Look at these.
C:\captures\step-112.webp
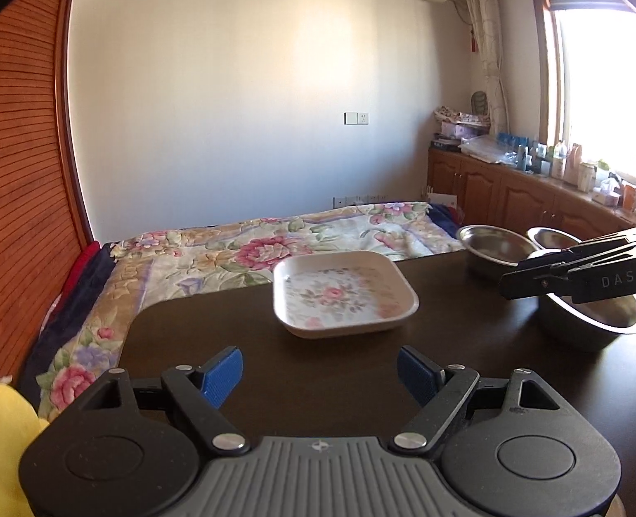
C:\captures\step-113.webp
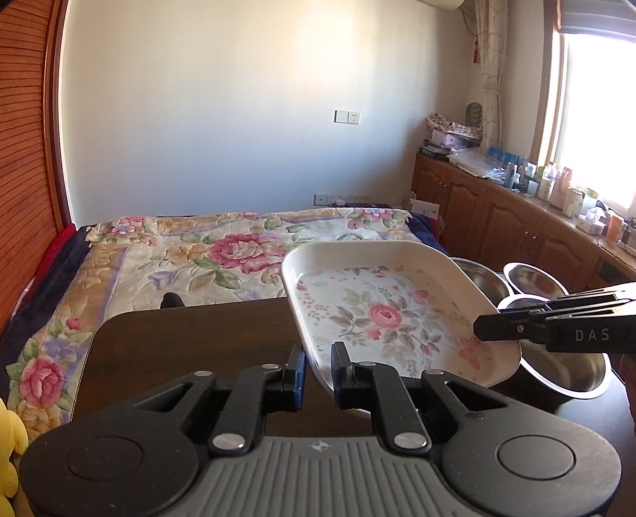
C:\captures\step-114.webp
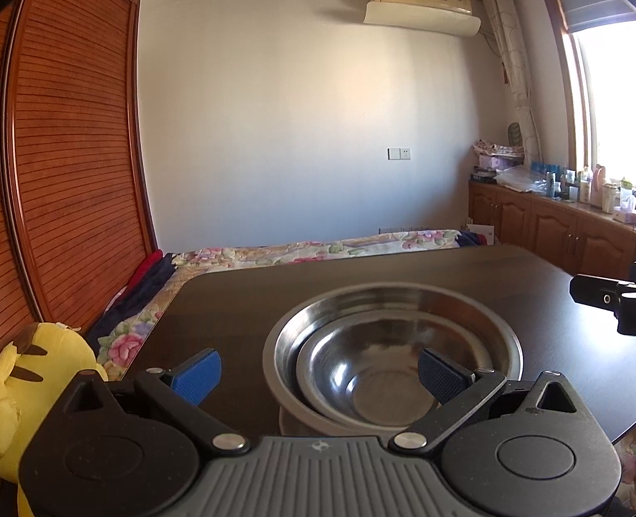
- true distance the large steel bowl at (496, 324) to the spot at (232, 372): 9.2 in
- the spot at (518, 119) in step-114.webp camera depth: 66.1 in
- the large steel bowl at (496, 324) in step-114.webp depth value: 7.0 in
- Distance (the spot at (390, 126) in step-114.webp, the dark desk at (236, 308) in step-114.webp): 77.8 in
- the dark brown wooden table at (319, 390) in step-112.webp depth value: 8.8 in
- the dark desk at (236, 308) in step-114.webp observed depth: 15.8 in
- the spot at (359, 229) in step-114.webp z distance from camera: 87.0 in
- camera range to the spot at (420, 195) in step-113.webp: 83.4 in
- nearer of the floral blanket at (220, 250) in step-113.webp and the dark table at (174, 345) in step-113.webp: The dark table
